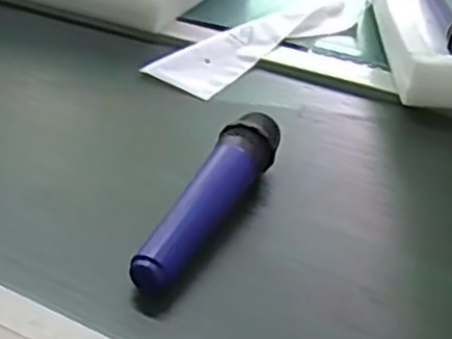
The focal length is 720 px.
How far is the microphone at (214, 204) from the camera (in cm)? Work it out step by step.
Edge pixels: (271, 118), (134, 286)
Physical size across the line of sight ≈ 16.7 cm
Apparent size = √((271 − 134)² + (286 − 118)²) = 217 px
Distance = focal length × physical size ÷ apparent size = 720 × 16.7 ÷ 217 = 55.4 cm
